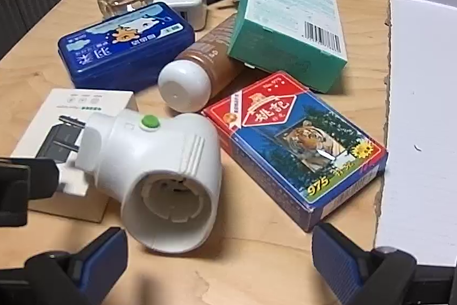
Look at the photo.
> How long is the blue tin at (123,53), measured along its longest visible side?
89 mm
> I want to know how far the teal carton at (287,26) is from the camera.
238 mm
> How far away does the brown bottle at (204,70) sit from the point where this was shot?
237 mm
